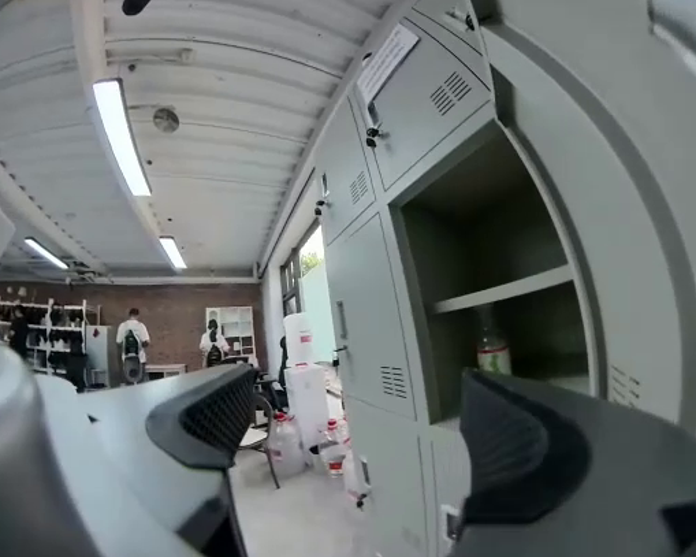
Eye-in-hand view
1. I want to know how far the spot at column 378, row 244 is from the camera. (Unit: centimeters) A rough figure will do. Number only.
43
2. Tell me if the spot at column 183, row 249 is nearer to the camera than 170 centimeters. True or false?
false
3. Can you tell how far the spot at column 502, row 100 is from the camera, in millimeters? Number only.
156
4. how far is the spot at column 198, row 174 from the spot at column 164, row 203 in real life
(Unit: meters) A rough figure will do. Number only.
0.77
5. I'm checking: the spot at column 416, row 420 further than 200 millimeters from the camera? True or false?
true
